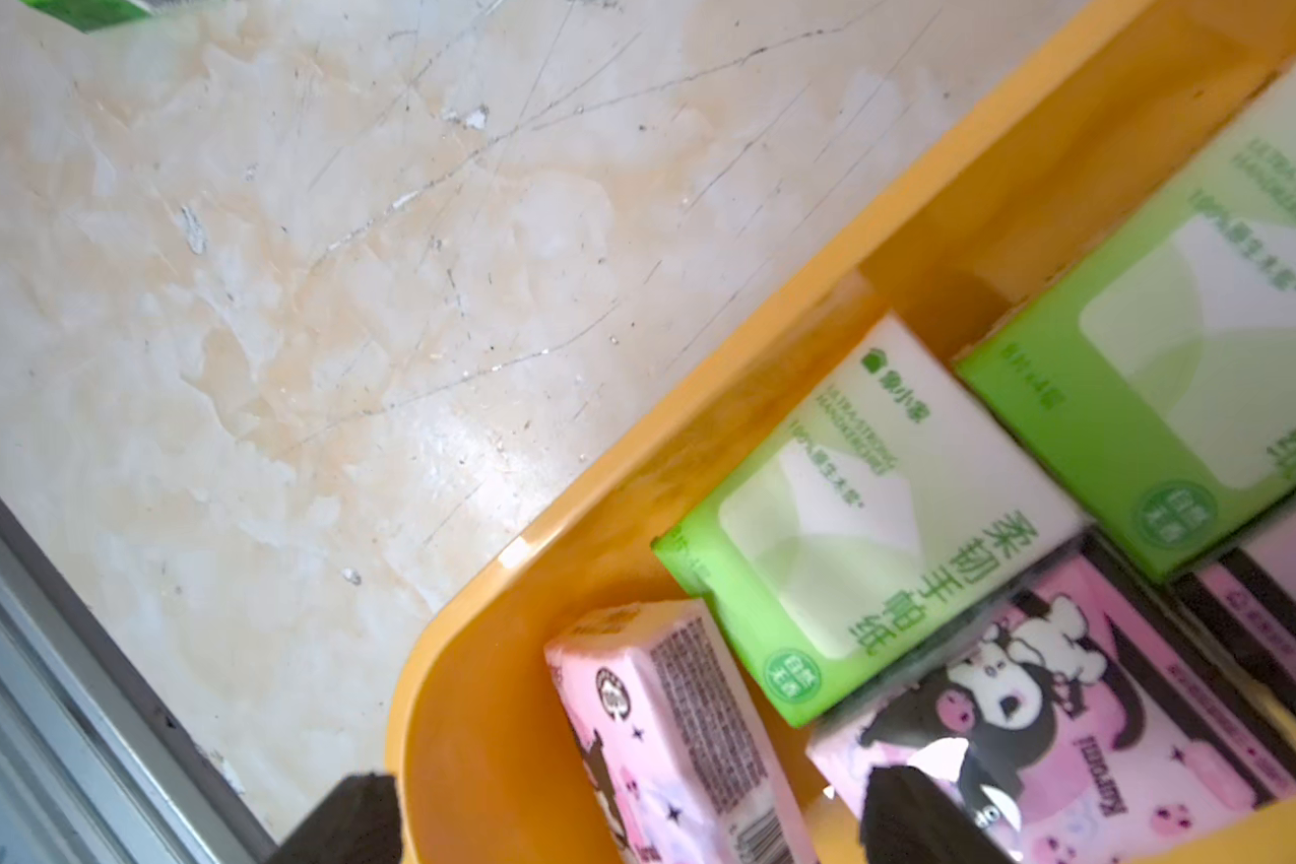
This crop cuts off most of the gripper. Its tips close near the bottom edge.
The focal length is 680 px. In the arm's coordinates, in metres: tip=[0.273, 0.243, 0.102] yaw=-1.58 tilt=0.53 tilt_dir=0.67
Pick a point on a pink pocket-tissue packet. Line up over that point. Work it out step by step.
Pink pocket-tissue packet: pixel (685, 789)
Where the gripper would land: (704, 685)
Offset right in the image ≈ -0.003 m
Offset up in the image ≈ -0.019 m
Image right, in the arm's axes = (cos(yaw), sin(yaw)) = (cos(-1.58), sin(-1.58)) = (-0.009, -1.000)
Image up, in the arm's axes = (-sin(yaw), cos(yaw)) = (1.000, -0.009)
Move = offset right × image right + offset up × image up = -0.003 × (-0.009, -1.000) + (-0.019) × (1.000, -0.009) = (-0.019, 0.003) m
Goal = tip + move = (0.273, 0.243) + (-0.019, 0.003) = (0.254, 0.246) m
Length of the move = √((-0.019)² + 0.003²) = 0.019 m
Lined up before moving (within 0.02 m)? 0.019 < 0.02, so yes
